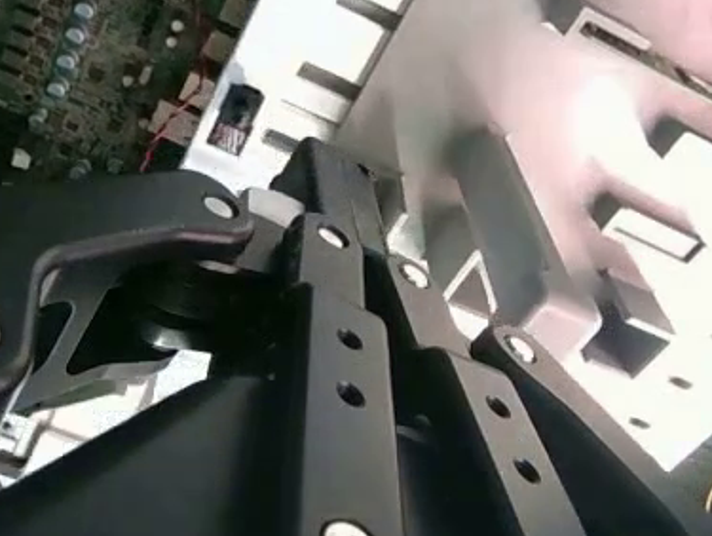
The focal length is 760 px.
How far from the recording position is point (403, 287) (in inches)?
4.99

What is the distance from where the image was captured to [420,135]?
0.38 meters

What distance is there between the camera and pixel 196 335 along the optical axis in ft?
0.37

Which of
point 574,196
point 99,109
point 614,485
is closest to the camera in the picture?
point 614,485

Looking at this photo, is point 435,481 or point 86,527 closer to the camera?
point 86,527

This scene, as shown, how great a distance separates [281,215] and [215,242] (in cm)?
2.6

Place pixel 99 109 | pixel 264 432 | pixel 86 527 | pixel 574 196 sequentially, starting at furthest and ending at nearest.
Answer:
pixel 574 196
pixel 99 109
pixel 264 432
pixel 86 527

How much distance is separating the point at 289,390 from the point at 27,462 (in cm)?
21.8

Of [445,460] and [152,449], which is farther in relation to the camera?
[445,460]

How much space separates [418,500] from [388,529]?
0.02 metres

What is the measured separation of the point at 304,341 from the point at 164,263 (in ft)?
0.09

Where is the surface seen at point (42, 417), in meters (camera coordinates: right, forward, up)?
(-0.110, 0.257, -0.053)

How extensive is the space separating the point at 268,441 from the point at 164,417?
0.039ft

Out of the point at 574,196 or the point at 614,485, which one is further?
the point at 574,196

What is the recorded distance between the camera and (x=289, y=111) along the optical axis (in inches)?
14.69

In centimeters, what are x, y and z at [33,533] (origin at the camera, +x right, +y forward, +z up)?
(-2.6, 6.0, -2.2)

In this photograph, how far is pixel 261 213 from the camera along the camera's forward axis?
0.13 metres

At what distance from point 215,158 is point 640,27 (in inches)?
9.46

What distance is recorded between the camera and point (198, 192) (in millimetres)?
115

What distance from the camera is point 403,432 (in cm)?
10.1

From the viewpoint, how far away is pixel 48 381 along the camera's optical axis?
0.316 feet

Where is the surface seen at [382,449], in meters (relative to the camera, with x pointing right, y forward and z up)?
(0.003, 0.082, -0.019)

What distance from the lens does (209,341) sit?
0.11m
